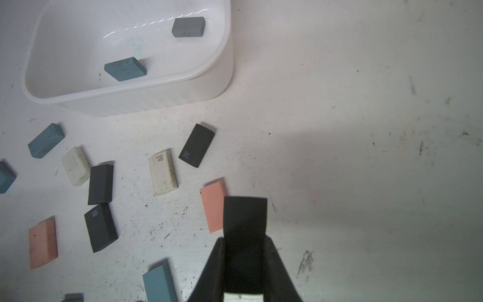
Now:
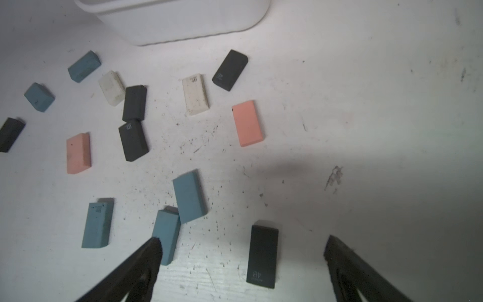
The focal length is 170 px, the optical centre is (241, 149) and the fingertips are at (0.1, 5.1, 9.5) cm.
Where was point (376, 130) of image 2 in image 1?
[343, 209]
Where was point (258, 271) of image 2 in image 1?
out of view
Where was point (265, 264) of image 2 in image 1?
out of view
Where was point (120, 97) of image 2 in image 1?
[84, 177]
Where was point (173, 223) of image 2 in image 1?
out of view
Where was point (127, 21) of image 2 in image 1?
[86, 105]
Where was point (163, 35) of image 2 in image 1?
[126, 111]
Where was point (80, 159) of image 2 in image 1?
[44, 252]
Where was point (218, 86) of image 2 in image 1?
[186, 162]
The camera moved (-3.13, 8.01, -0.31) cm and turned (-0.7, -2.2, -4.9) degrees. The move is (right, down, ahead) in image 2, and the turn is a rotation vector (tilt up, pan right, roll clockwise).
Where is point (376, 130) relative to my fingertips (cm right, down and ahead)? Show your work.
Match in image 1: (343, 209)
Lens distortion: small
Corrected for the turn = (343, 209) rotated by (0.7, 2.2, 4.9) degrees = (346, 217)
Parallax in y = 217 − 130 = 87 px
Pixels from centre = 217 − 149 = 68 px
Depth = (focal length × move down − pixels from centre × move ahead) ÷ parallax = (170 × 8.01 − 68 × (-0.31)) ÷ 87 = (1361.7 − (-21.08)) ÷ 87 = 1382.78 ÷ 87 = 15.9 cm
Right of the camera = (x − centre x) × depth ÷ focal length = (376 − 241) × 15.9 ÷ 170 = 12.6 cm
Down from the camera = (y − centre y) × depth ÷ focal length = (130 − 149) × 15.9 ÷ 170 = -1.8 cm
Offset = (right, down, depth) − fingertips = (12.6, -1.8, 15.9) − (0.1, 5.1, 9.5) = (12.5, -6.9, 6.4) cm
Between the fingers? no
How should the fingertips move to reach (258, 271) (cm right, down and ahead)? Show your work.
Match in image 1: out of view, so can't triangulate
Estimated depth ≈ 15.0 cm
Right of the camera ≈ 1.5 cm
Down from the camera ≈ 10.1 cm
Offset = (right, down, depth) − fingertips = (1.5, 10.1, 15.0) − (0.1, 5.1, 9.5) = (1.4, 5.0, 5.5) cm
Between the fingers? no
